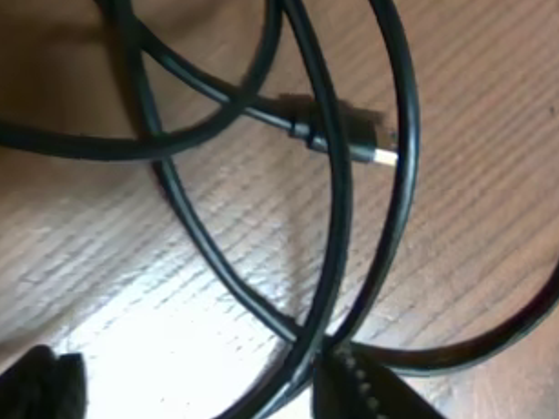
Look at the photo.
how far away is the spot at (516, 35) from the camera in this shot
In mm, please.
189 mm
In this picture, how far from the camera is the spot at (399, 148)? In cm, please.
17.6 cm
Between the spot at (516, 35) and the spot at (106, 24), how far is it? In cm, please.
12.5 cm
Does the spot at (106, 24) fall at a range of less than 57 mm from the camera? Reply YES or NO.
NO
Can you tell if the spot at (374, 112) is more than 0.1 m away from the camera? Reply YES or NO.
YES
